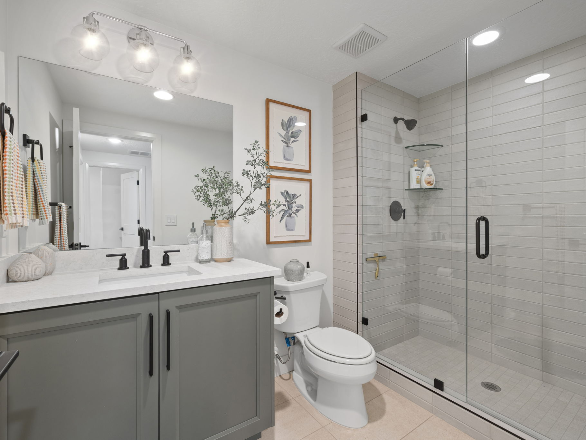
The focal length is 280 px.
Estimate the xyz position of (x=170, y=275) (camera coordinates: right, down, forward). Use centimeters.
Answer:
(-72, 32, 167)

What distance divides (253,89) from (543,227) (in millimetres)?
2063

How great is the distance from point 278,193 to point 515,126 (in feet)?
5.19

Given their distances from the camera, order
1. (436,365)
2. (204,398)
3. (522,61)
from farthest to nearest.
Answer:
(436,365) → (522,61) → (204,398)

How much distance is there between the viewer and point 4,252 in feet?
4.15

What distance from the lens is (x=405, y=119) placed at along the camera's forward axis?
2.11 metres

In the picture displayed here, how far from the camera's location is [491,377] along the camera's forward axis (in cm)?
166

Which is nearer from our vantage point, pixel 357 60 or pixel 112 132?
pixel 112 132

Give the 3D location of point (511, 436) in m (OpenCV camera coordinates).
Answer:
(1.12, 1.11, 1.42)

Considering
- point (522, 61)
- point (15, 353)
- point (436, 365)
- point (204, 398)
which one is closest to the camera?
point (15, 353)

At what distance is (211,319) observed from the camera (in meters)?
1.33

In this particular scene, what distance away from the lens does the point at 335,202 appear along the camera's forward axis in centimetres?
253

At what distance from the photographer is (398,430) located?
1628mm

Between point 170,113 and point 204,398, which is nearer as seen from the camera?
point 204,398

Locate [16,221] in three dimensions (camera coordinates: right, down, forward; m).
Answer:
(-1.09, 0.01, 1.13)

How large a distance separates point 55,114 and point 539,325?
292 centimetres

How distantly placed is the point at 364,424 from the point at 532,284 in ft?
4.19

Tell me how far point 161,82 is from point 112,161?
58 centimetres

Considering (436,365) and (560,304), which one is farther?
(436,365)

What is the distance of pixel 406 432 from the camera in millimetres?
1611

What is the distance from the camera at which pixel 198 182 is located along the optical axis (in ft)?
6.25

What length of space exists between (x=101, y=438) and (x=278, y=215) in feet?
5.19

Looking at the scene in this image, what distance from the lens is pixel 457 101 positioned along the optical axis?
179cm
